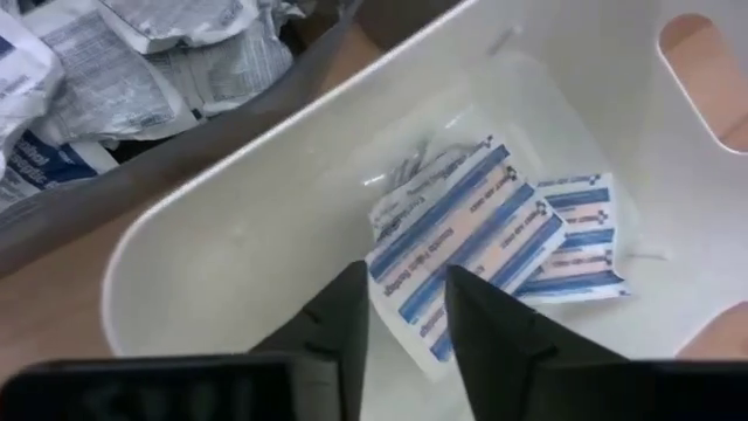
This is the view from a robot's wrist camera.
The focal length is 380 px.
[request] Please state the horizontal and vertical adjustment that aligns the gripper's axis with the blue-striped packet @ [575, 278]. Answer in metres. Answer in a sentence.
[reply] The alignment correction needed for the blue-striped packet @ [575, 278] in the tool frame is 0.076 m right and 0.027 m down.
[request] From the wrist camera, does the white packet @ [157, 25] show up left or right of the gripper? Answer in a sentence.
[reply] Relative to the end effector, the white packet @ [157, 25] falls on the left.
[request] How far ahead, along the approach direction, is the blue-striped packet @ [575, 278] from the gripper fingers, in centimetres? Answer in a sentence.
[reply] The forward distance from the fingertips along the gripper's pointing direction to the blue-striped packet @ [575, 278] is 4.8 cm.
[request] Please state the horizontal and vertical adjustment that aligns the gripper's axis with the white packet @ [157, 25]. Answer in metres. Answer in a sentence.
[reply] To center the white packet @ [157, 25] on the tool axis, the gripper moves 0.088 m left and 0.073 m up.
